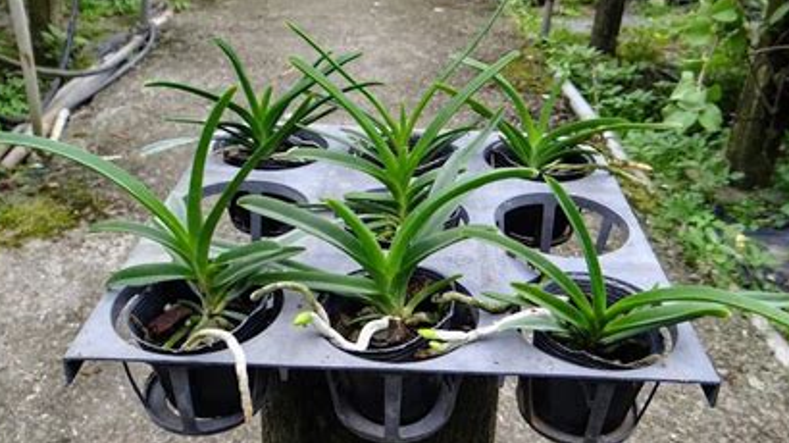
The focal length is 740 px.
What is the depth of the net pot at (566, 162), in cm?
126.9
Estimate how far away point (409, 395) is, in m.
0.932
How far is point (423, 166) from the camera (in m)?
1.231
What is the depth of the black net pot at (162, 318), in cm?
92.3
